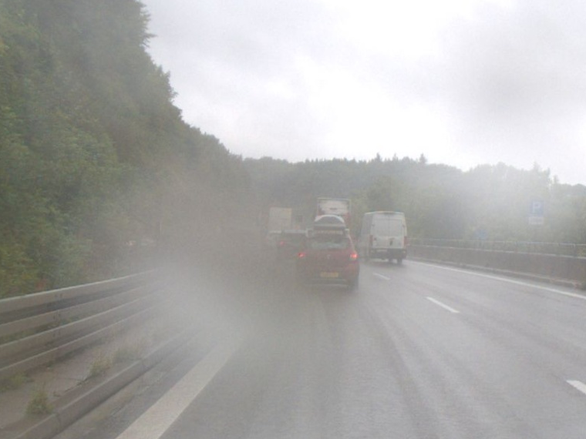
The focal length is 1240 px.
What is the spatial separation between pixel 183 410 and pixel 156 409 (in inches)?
10.4

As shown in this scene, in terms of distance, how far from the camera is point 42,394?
986cm

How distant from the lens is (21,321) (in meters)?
11.2

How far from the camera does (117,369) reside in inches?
511

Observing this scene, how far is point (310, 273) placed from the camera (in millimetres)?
32639

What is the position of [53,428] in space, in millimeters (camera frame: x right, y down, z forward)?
(-1775, 1484, 9427)

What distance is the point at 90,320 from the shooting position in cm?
1531

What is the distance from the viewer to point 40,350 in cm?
1215

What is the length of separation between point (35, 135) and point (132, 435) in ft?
42.6

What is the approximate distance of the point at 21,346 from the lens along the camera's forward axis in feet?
37.3

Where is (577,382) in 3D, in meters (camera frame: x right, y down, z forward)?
(3.04, 1.66, 13.09)

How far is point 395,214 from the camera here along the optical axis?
62955 millimetres

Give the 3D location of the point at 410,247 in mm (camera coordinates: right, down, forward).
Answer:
(6000, 1346, 63012)

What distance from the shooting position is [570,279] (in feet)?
130
